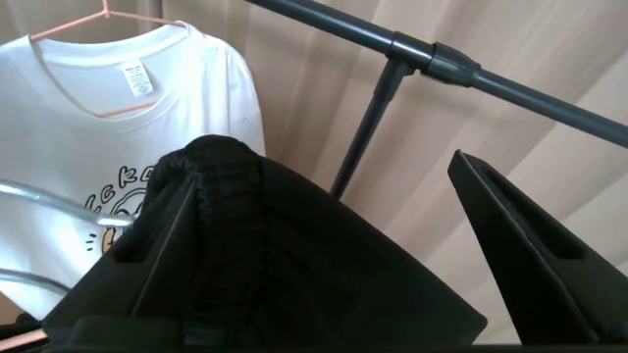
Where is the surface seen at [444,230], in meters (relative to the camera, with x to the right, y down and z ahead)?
(0.350, 0.141, 0.821)

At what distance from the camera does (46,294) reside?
529 millimetres

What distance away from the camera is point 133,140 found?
0.481 meters

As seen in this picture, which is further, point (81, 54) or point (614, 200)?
point (614, 200)

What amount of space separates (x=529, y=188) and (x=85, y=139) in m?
0.816

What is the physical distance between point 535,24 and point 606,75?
0.147 m

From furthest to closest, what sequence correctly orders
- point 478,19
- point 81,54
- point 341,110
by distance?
point 341,110
point 478,19
point 81,54

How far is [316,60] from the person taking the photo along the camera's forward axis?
2.050ft

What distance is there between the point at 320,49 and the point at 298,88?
0.333ft

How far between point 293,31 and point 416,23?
22.2 centimetres

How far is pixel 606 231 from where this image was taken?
682 mm

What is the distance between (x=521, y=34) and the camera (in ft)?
1.615

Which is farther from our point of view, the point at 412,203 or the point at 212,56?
the point at 412,203

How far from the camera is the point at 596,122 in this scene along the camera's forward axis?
324 millimetres

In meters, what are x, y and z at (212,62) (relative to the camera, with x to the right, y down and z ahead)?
(-0.144, -0.170, 0.471)

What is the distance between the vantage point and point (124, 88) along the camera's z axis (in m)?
0.427

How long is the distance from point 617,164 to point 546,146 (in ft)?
0.418

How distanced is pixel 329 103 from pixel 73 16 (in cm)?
57.8

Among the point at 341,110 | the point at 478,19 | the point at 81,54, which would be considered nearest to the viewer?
the point at 81,54

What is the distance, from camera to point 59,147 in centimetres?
42.2

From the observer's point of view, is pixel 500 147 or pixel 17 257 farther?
pixel 500 147

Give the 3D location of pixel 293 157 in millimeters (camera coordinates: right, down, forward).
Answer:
(-39, -49, 801)

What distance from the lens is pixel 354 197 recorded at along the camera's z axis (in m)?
0.855
